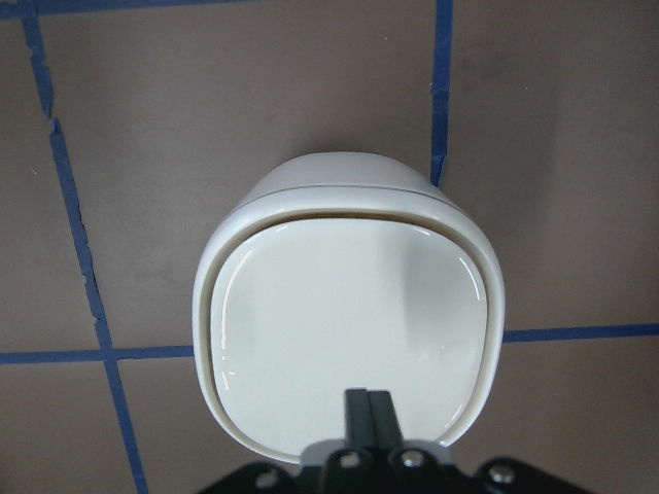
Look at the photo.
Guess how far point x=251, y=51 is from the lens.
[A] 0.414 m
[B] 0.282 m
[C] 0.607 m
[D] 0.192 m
[B] 0.282 m
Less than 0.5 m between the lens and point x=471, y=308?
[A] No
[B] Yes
[B] Yes
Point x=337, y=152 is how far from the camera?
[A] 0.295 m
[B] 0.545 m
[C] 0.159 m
[A] 0.295 m
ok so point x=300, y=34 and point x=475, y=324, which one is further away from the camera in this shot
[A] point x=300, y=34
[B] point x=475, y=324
[A] point x=300, y=34
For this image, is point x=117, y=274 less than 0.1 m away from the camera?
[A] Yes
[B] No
[B] No
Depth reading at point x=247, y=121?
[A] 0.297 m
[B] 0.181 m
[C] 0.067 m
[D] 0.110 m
[A] 0.297 m
